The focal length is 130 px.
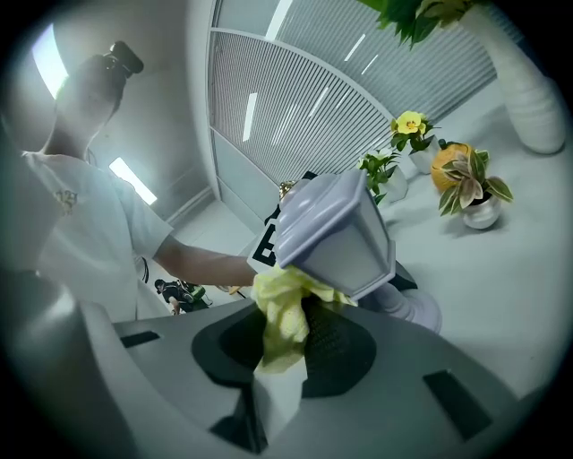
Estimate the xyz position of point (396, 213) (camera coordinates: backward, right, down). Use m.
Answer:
(-0.257, 0.253, -0.034)

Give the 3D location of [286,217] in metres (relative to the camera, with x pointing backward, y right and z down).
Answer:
(-0.068, 0.000, -0.006)

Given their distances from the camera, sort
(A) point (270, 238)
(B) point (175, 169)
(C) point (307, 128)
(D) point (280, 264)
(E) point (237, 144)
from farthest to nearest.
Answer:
(B) point (175, 169) > (E) point (237, 144) > (C) point (307, 128) > (A) point (270, 238) > (D) point (280, 264)

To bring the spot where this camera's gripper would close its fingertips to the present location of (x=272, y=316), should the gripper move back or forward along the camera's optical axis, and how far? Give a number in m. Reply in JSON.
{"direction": "back", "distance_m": 0.023}

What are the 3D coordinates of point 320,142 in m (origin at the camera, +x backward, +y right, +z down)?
(-0.779, 0.233, -0.564)

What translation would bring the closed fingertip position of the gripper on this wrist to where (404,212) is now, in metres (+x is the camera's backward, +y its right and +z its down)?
(-0.128, 0.263, -0.087)

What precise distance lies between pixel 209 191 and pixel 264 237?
338.1 cm

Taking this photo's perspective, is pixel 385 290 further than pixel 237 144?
No

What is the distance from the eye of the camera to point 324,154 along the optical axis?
32.75 inches

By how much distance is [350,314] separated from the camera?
0.208 feet

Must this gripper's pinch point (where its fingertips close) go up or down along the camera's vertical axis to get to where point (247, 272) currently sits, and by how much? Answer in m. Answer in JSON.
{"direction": "down", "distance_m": 0.023}

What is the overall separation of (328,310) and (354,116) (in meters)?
0.867

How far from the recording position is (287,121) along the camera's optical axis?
31.65 inches

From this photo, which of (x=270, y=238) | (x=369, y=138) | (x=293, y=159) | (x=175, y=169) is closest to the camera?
(x=270, y=238)

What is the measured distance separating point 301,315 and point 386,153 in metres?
0.359

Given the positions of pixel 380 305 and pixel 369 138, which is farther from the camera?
pixel 369 138

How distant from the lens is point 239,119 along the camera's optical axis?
1.036m

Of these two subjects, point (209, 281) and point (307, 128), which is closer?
point (209, 281)

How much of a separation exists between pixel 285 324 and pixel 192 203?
3.482 metres

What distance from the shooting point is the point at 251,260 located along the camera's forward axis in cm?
14.4

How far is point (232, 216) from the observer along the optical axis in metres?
3.138

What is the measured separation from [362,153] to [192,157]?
110.79 inches

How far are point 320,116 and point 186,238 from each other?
336.5 centimetres

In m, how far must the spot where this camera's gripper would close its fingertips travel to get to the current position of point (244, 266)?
0.137

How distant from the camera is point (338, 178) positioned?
0.208 ft

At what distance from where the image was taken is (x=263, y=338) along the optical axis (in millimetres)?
85

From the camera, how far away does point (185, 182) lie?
238.4cm
